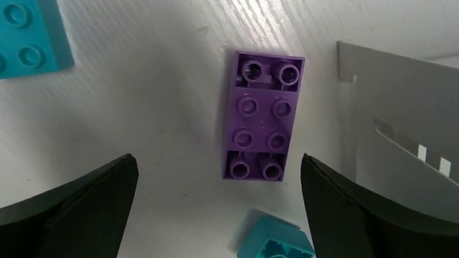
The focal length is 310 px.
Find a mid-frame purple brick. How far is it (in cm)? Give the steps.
Position in the image: (262, 116)
Endpoints: (253, 180), (268, 54)
Apparent size = sqrt((268 - 253)**2 + (180 - 54)**2) = 127 px
True size ~ 6.2 cm
Depth = focal length * true size / apparent size = 310 * 6.2 / 127 = 15.1 cm
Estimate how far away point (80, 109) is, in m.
0.15
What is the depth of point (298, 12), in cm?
14.9
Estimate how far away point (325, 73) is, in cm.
16.2
